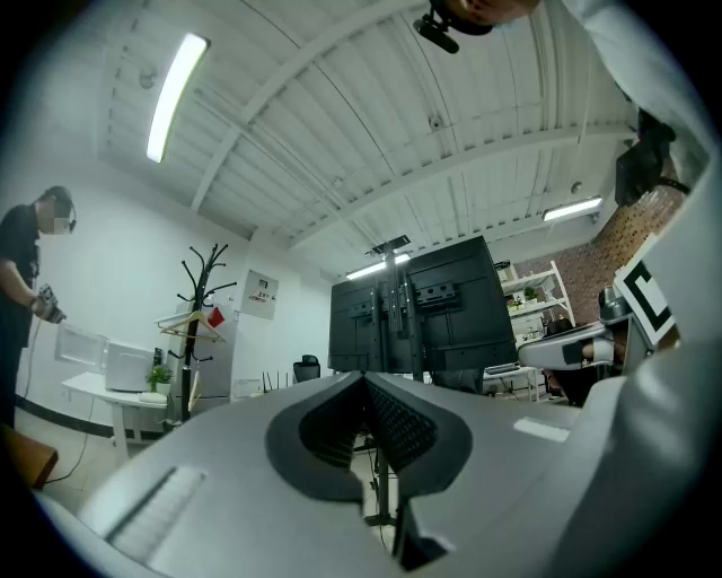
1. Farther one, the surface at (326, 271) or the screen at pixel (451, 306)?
surface at (326, 271)
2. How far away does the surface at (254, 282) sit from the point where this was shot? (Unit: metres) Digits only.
2.03
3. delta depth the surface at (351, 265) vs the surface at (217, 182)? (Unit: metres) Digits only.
2.02
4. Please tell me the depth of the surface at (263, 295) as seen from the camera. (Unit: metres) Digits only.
2.10
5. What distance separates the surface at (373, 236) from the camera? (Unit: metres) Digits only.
2.69
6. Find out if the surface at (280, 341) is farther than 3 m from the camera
no
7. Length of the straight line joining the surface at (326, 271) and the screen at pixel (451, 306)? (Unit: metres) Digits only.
3.11
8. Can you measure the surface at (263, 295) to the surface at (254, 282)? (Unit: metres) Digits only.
0.20
